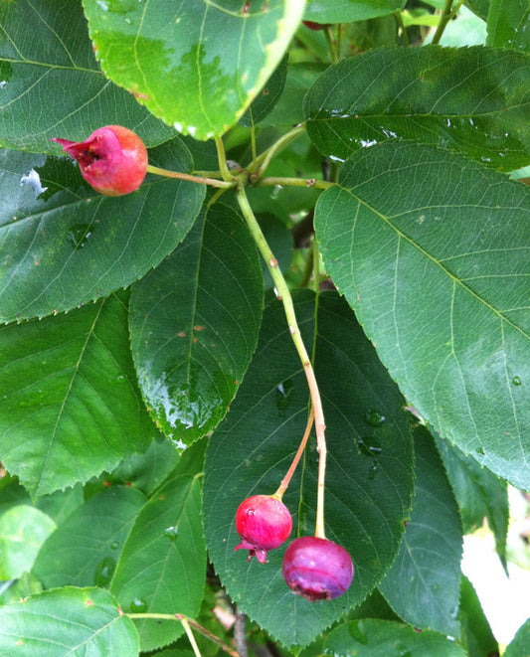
In the real world which is larger: the serviceberry fruit at pixel <109, 159> or the green stem at pixel <299, 347>? Answer in a sentence.
=> That's the green stem.
Let me check the distance from the serviceberry fruit at pixel <109, 159> to the green stem at pixel <299, 347>. Tell me briefly.
=> ~39 mm
Would you say the green leaf at pixel <275, 445> or the serviceberry fruit at pixel <109, 159> is farther from the camera? Answer in a sentence.
=> It's the green leaf.
Ignore everything else; how wide is the serviceberry fruit at pixel <109, 159>? Answer in a sentence.
=> I'd say 9 mm.
gripper aperture needed for the green leaf at pixel <275, 445>? Answer in a sentence.
=> It's about 35 mm across.
Tell me the distance from the viewpoint to the green stem at pixel <299, 347>. Tell me briefly.
=> Close to 139 mm.
